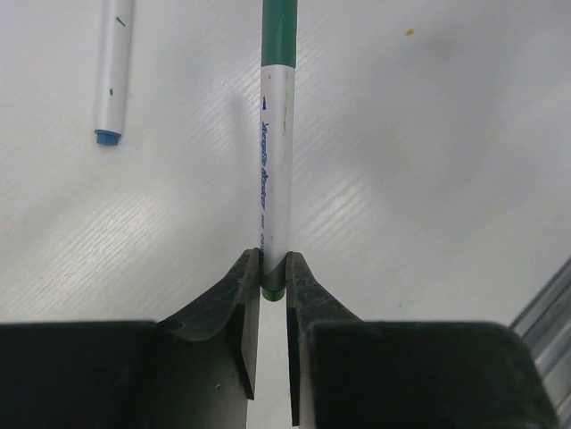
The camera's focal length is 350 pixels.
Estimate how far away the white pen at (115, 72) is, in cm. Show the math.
True size ≈ 1.3 cm
Endpoints: (99, 71), (126, 73)
Apparent size = √((126 − 99)² + (73 − 71)²) = 27 px
Depth = focal length × true size ÷ apparent size = 350 × 1.3 ÷ 27 = 16.9 cm
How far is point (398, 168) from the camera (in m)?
0.23
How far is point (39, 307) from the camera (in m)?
0.18
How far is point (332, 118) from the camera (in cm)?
21.4
